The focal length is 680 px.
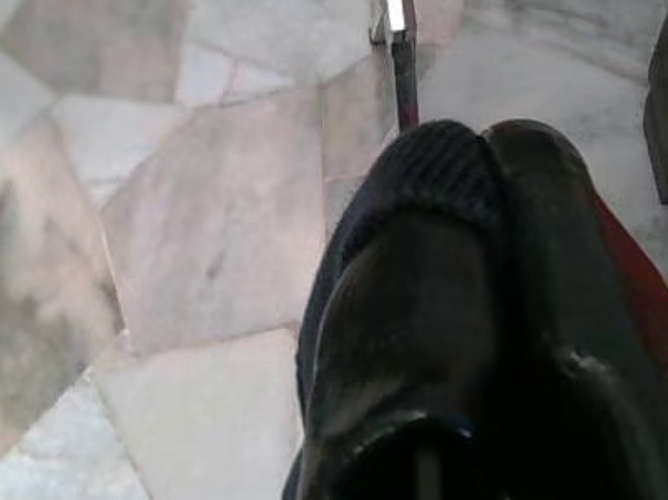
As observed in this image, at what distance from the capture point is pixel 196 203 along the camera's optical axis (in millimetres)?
859

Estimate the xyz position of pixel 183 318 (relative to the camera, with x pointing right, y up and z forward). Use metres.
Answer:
(-0.173, -0.078, 0.809)

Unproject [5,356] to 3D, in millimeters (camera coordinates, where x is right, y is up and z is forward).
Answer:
(-374, -120, 816)

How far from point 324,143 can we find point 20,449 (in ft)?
1.597

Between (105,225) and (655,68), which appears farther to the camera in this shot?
(105,225)

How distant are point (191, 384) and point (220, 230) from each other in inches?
7.28

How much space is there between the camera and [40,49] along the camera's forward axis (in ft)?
3.171

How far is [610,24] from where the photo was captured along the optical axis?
0.879 meters

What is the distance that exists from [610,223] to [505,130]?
16mm

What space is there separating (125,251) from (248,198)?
0.161m

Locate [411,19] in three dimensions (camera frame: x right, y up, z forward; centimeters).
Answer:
(6.2, 18.6, 53.0)

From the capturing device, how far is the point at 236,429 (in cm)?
75.8

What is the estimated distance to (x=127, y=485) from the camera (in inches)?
29.56

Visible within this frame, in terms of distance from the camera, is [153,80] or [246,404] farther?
[153,80]

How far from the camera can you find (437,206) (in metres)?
0.068

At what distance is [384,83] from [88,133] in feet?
1.305

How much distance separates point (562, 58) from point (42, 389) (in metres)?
0.755

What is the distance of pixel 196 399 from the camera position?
77.4 centimetres

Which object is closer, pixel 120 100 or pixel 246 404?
pixel 246 404

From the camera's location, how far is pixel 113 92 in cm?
92.9

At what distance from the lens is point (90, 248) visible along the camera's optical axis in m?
0.853
